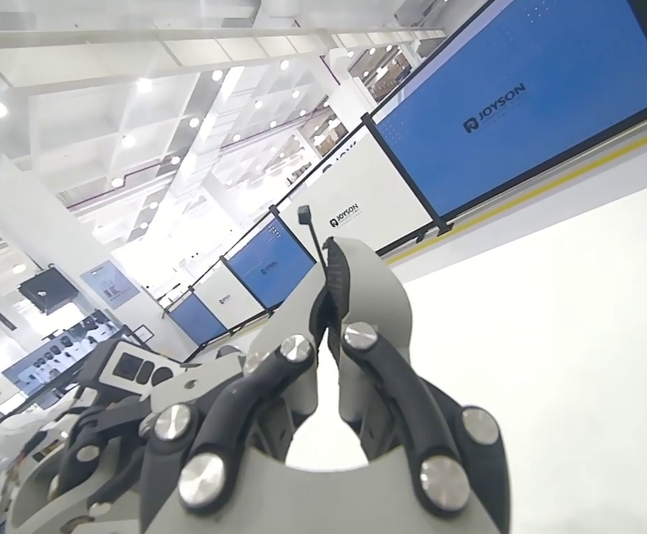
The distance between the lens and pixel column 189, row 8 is 3.428 meters.
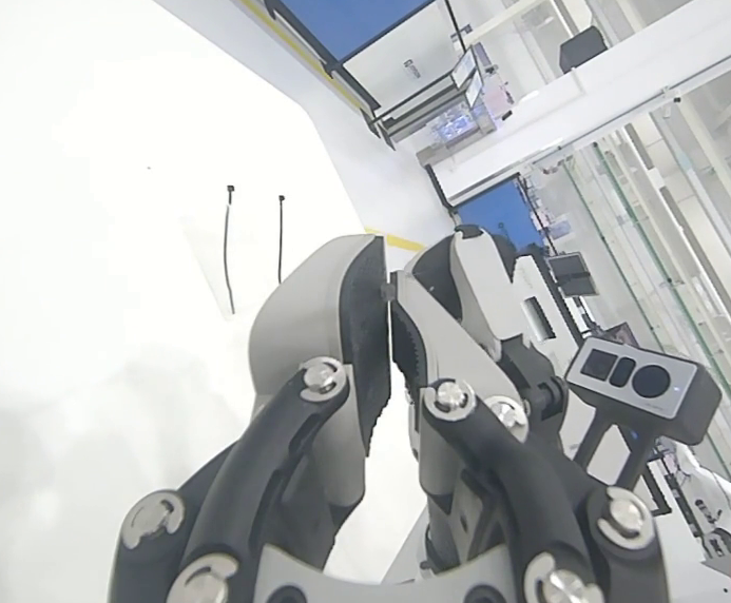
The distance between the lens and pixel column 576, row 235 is 4.198 meters.
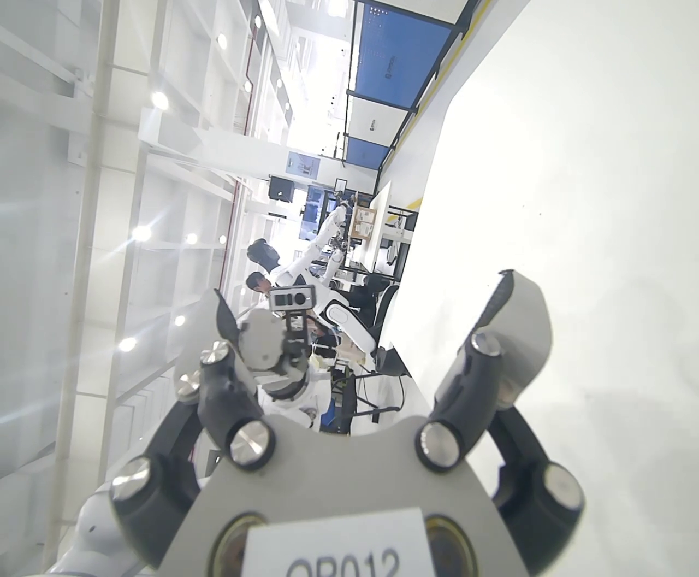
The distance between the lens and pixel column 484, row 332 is 0.078 meters.
